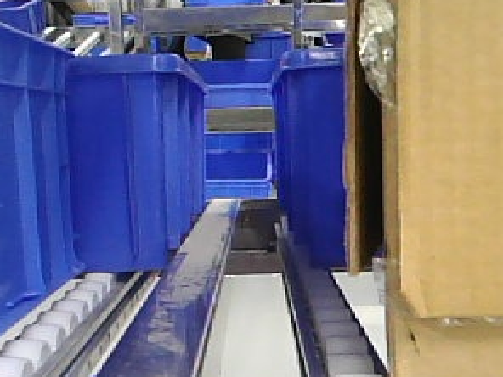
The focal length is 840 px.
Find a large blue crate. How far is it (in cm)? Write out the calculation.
Location: (133, 104)
Edge pixels: (135, 55), (135, 269)
Apparent size = 269 - 55 = 214 px
Actual size ≈ 17.0 cm
Distance from the camera = focal length · actual size / apparent size = 840 · 17.0 / 214 = 66.7 cm
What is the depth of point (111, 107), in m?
0.65
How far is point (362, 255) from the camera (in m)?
0.40
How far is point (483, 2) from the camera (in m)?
0.33
